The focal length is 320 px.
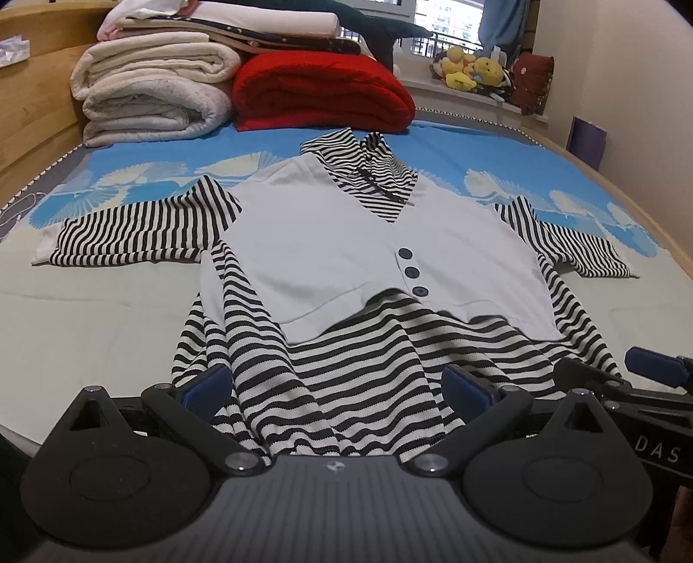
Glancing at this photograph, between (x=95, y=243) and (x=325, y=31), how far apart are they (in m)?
0.879

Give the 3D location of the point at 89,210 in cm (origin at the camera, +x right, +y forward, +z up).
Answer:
(-50.0, 49.1, 16.0)

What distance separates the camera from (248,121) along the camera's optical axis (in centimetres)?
86.2

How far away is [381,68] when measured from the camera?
850 millimetres

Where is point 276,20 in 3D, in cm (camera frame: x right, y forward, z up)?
(-19.2, 72.3, 83.3)

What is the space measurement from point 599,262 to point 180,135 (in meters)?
1.119

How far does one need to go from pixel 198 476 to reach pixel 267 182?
1.921 ft

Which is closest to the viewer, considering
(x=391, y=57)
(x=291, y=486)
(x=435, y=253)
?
(x=291, y=486)

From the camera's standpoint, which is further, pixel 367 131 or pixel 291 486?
pixel 367 131

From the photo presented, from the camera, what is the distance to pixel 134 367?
27.4 cm

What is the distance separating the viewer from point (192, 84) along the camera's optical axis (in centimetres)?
73.5

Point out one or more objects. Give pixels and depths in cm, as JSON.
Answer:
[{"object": "bed sheet", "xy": [86, 312], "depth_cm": 31.6}, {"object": "small striped dress", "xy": [347, 268], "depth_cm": 40.3}]

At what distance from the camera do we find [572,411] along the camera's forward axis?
7.0cm

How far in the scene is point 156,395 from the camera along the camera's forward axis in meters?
0.082

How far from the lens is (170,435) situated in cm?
7.0

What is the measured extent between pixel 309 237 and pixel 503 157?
850 mm

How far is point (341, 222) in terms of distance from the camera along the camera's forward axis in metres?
0.490

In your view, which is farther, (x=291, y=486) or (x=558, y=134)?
(x=558, y=134)
